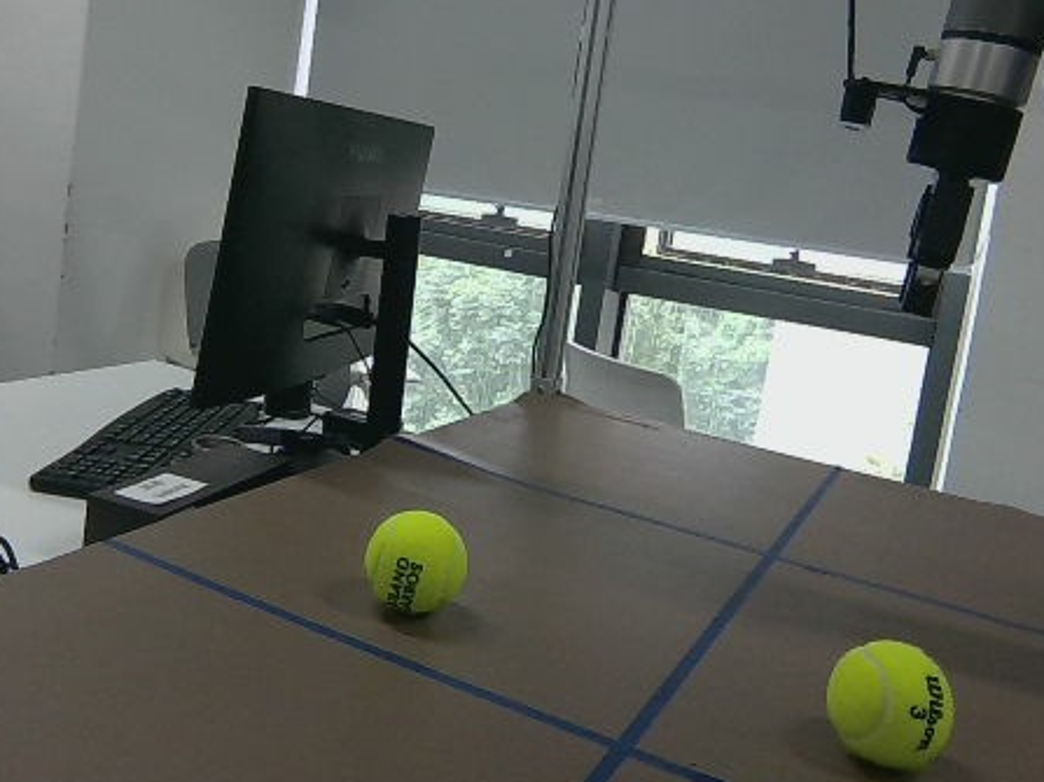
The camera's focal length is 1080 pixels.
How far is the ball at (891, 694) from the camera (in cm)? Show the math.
Actual size ≈ 6.7 cm
Opposite edges: (891, 640), (891, 766)
Size in the image = 766 - 640 = 126 px
Distance = focal length · actual size / size in the image = 1080 · 6.7 / 126 = 57.4 cm
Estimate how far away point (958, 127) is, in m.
0.844
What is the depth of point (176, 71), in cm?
256.7
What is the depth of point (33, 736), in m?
0.534
